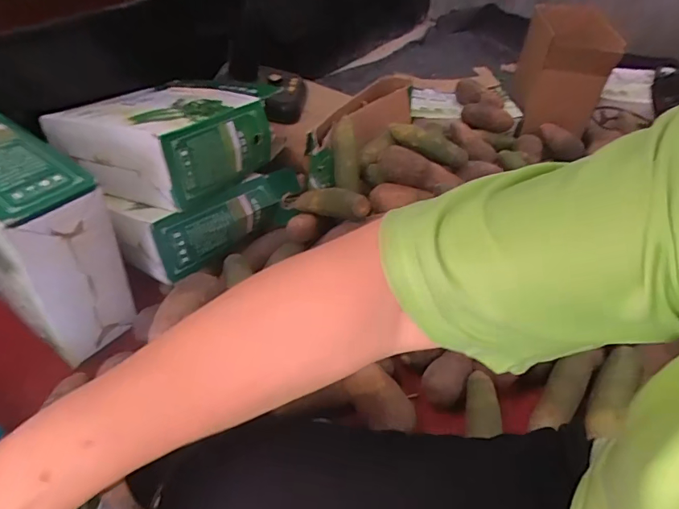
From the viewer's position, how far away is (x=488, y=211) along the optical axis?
20.7 cm

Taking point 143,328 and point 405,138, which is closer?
point 143,328

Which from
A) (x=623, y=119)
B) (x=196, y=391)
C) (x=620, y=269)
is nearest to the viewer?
(x=620, y=269)

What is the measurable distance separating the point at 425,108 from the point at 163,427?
51.76 inches

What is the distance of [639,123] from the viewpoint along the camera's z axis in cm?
157.4

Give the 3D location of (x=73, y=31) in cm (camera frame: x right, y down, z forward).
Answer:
(-61.4, -51.4, 103.0)

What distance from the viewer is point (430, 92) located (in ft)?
4.818

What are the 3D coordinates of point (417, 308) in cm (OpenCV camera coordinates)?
(3.9, 2.7, 22.6)

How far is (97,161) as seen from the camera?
0.839 meters

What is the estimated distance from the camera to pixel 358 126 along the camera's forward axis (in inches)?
46.28

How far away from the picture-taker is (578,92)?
4.393ft

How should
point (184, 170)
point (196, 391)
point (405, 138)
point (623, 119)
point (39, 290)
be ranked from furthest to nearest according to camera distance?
point (623, 119), point (405, 138), point (184, 170), point (39, 290), point (196, 391)

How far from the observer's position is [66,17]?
0.996m

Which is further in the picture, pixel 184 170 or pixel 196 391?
pixel 184 170

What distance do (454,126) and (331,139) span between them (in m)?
0.476

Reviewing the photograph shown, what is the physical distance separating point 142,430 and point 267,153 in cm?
83.6

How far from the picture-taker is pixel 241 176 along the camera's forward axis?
0.916 meters

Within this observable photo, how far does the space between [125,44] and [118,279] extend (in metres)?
0.654

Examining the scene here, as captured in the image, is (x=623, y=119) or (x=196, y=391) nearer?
(x=196, y=391)

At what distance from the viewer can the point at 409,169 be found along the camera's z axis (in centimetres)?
90.9

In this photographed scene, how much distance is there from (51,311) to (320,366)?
2.088 ft

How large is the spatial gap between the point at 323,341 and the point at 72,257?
0.588 metres

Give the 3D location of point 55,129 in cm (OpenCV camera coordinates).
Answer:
(-56.5, -24.9, 88.7)
